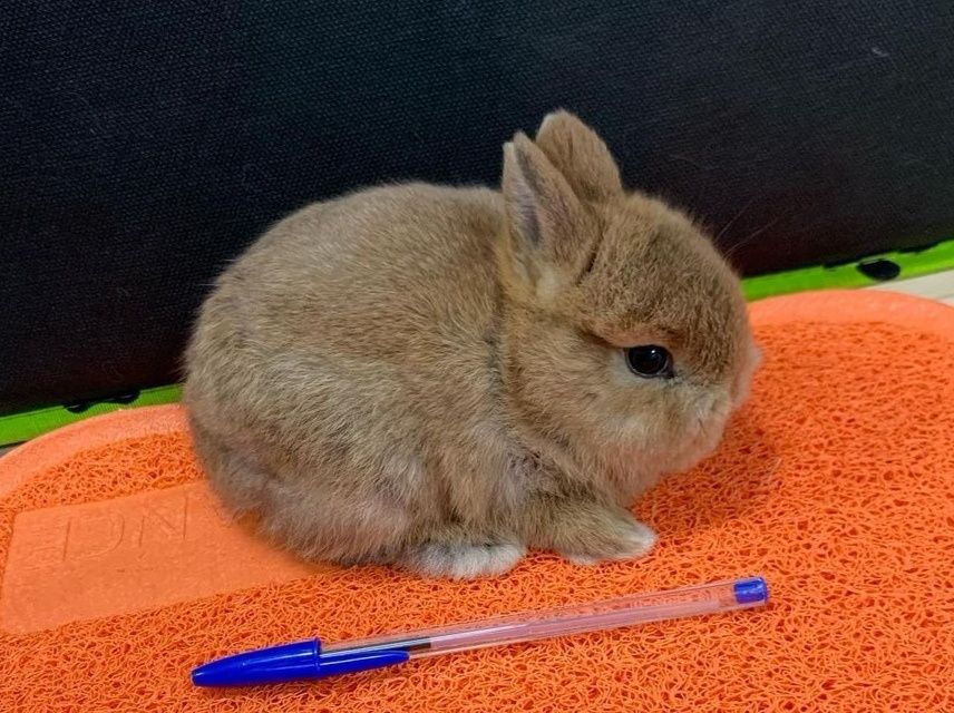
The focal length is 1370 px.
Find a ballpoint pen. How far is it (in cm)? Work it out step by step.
Pixel: (477, 635)
Opposite edges: (192, 680), (767, 591)
Apparent span = sqrt((767 - 192)^2 + (680 - 591)^2) = 582 px
Actual span: about 15.5 cm
Distance from the camera = focal length * actual span / apparent span = 1370 * 15.5 / 582 = 36.5 cm
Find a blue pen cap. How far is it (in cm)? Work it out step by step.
Pixel: (290, 665)
Opposite edges: (192, 674), (406, 654)
Apparent span = sqrt((406 - 192)^2 + (674 - 654)^2) = 215 px
Actual span: about 5.6 cm
Distance from the camera = focal length * actual span / apparent span = 1370 * 5.6 / 215 = 35.7 cm
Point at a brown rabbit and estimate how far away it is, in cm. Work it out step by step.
Pixel: (470, 365)
Opposite edges: (194, 428), (742, 308)
Apparent span = sqrt((742 - 194)^2 + (428 - 308)^2) = 561 px
Actual span: about 14.9 cm
Distance from the camera = focal length * actual span / apparent span = 1370 * 14.9 / 561 = 36.4 cm
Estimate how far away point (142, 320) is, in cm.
44.9
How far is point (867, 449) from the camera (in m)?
0.406
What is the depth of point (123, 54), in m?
0.410
